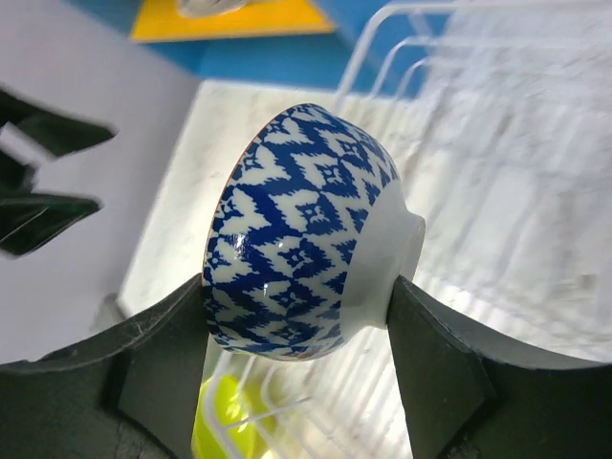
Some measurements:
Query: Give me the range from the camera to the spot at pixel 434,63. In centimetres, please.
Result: 39.8
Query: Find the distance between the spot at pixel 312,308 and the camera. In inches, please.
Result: 4.7
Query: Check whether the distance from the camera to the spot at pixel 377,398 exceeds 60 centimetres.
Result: no
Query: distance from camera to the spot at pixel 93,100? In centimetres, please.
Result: 68.0
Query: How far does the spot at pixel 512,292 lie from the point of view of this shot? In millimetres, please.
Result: 306
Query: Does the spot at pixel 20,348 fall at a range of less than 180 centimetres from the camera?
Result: yes
